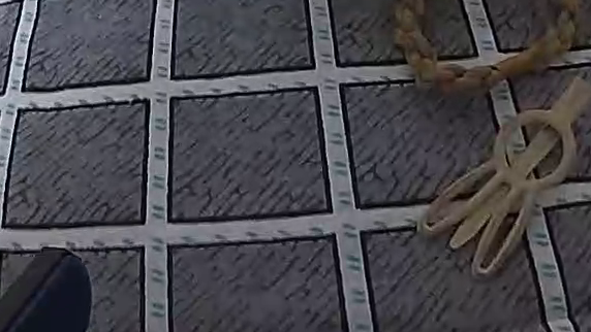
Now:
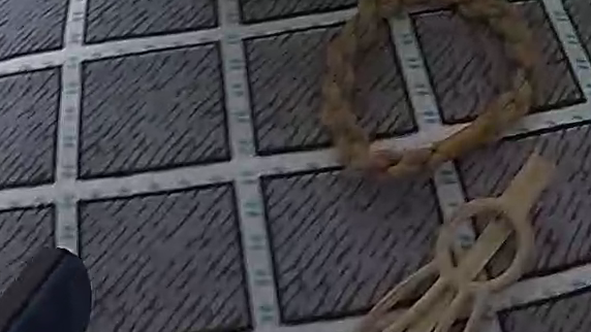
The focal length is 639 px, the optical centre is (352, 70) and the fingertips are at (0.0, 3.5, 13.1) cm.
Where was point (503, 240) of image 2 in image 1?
[550, 147]
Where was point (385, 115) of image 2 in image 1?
[450, 41]
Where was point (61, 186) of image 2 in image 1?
[155, 84]
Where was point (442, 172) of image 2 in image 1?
[498, 89]
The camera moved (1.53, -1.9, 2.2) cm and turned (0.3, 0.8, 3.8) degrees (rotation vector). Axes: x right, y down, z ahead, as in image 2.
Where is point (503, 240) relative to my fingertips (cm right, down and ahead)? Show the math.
In image 1: (550, 147)
Lens distortion: small
Corrected for the turn = (550, 147) rotated by (-0.3, -0.8, -3.8) degrees = (545, 137)
Disparity in y = 137 - 240 = -103 px
Pixels from centre = 137 - 70 = 67 px
Depth = (focal length · move down - pixels from centre · move ahead) / disparity = (639 · (-1.9) - 67 · 2.2) / (-103) = (-1214.1 - 147.4) / (-103) = -1361.5 / (-103) = 13.2 cm
Right of the camera ≈ 3.3 cm
Down from the camera ≈ 3.7 cm
Offset = (right, down, depth) - fingertips = (3.3, 3.7, 13.2) - (0.0, 3.5, 13.1) = (3.3, 0.2, 0.1) cm
Would the fingertips close on that exact spot? maybe
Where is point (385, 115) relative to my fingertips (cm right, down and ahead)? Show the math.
In image 1: (450, 41)
Lens distortion: small
Corrected for the turn = (450, 41) rotated by (-0.3, -0.8, -3.8) degrees = (439, 38)
Disparity in y = 38 - 115 = -77 px
Pixels from centre = 38 - 70 = -32 px
Depth = (focal length · move down - pixels from centre · move ahead) / disparity = (639 · (-1.9) - (-32) · 2.2) / (-77) = (-1214.1 - (-70.4)) / (-77) = -1143.7 / (-77) = 14.9 cm
Right of the camera = (x - centre x) · depth / focal length = (385 - 352) · 14.9 / 639 = 0.8 cm
Down from the camera = (y - centre y) · depth / focal length = (115 - 70) · 14.9 / 639 = 1.0 cm
Offset = (right, down, depth) - fingertips = (0.8, 1.0, 14.9) - (0.0, 3.5, 13.1) = (0.8, -2.5, 1.8) cm
Would the fingertips close on that exact spot? no
